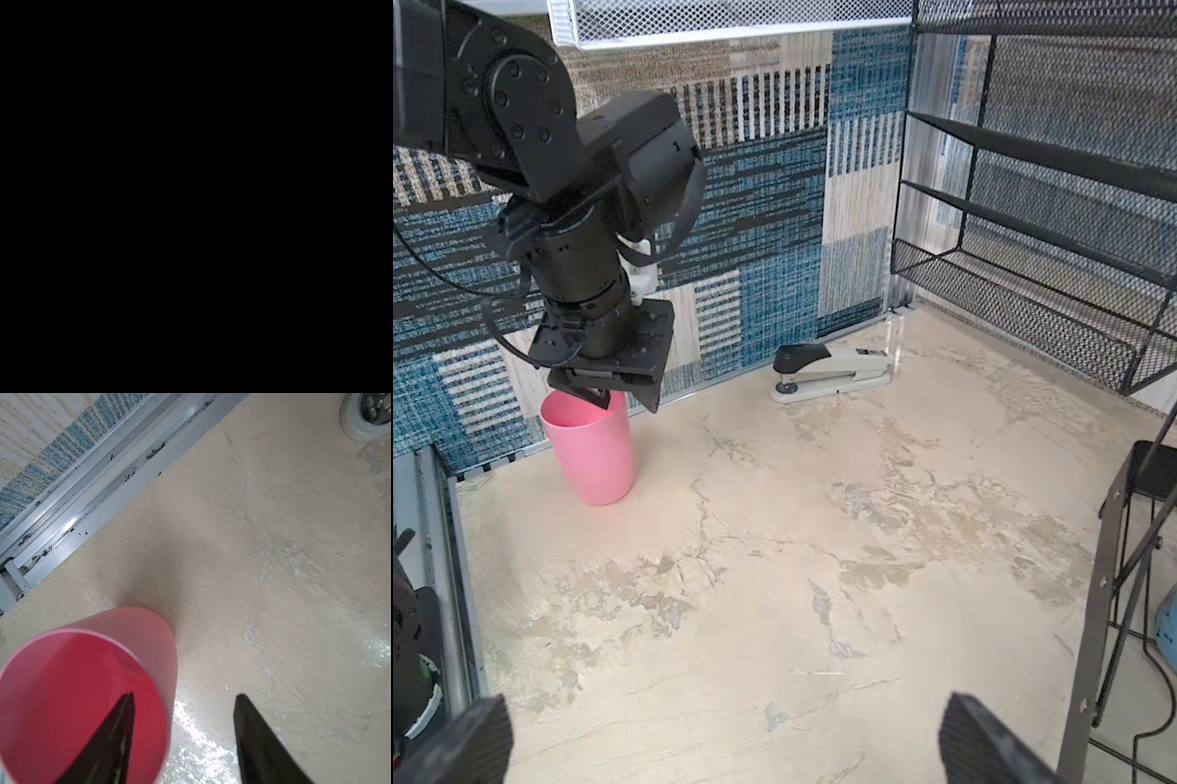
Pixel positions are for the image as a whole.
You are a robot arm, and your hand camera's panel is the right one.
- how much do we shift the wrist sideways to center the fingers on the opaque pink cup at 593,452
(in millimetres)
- left: 126 millimetres
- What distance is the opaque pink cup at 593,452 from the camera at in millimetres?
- 477 millimetres
